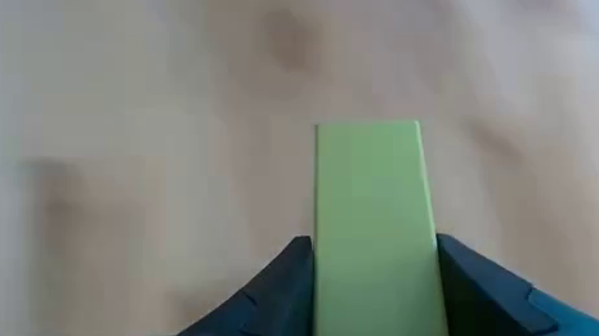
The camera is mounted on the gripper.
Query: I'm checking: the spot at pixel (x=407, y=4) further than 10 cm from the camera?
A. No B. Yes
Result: B
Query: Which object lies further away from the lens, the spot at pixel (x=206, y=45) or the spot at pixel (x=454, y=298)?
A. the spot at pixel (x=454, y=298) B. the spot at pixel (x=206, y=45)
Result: B
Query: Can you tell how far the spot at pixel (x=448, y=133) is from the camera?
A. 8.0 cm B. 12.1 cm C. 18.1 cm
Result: C
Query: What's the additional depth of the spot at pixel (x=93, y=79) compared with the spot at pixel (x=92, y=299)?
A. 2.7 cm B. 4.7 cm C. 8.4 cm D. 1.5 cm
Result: A
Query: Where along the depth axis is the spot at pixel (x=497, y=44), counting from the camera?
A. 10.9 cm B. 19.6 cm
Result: B
